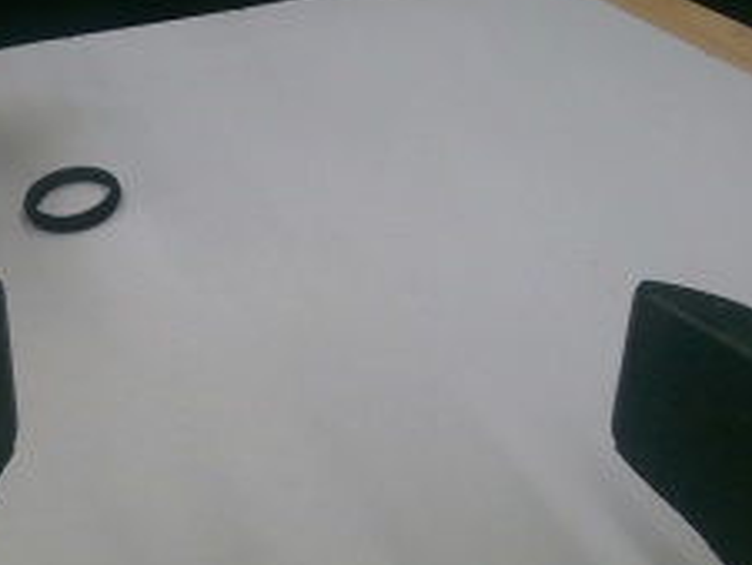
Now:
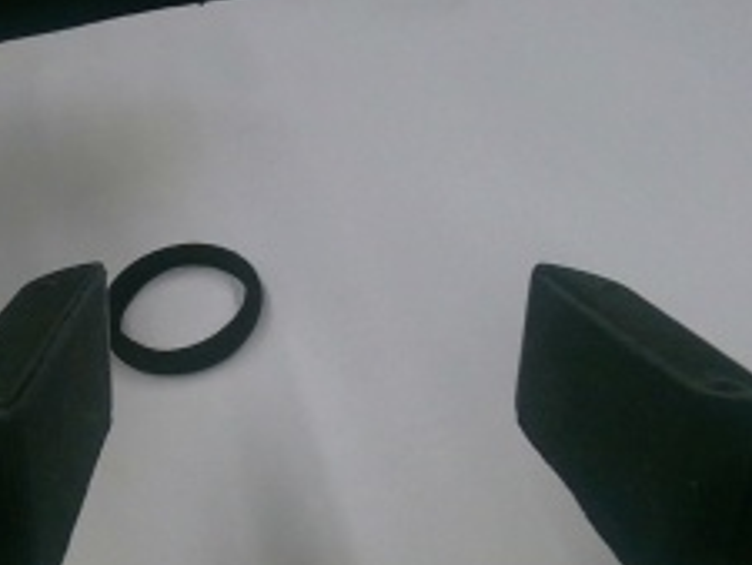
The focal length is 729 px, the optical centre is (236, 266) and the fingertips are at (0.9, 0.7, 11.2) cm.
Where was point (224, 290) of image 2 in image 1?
[100, 191]
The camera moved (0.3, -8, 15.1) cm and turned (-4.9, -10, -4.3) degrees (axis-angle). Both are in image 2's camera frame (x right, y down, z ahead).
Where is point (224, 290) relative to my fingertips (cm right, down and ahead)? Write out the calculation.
Same point in image 1: (100, 191)
Lens distortion: small
With the camera's turn undone = (100, 191) rotated by (4.9, 10, 4.3) degrees = (236, 124)
Shift in y = 124 - 290 = -166 px
Pixels from centre = 124 - 266 = -142 px
Depth = (focal length × move down - pixels from centre × move ahead) / shift = (729 × (-8) - (-142) × 15.1) / (-166) = (-5832 - (-2144.2)) / (-166) = -3687.8 / (-166) = 22.2 cm
Right of the camera = (x - centre x) × depth / focal length = (224 - 236) × 22.2 / 729 = -0.4 cm
Down from the camera = (y - centre y) × depth / focal length = (290 - 266) × 22.2 / 729 = 0.7 cm
Offset = (right, down, depth) - fingertips = (-0.4, 0.7, 22.2) - (0.9, 0.7, 11.2) = (-1.3, 0.0, 11.0) cm
Is that point where the fingertips would close? no
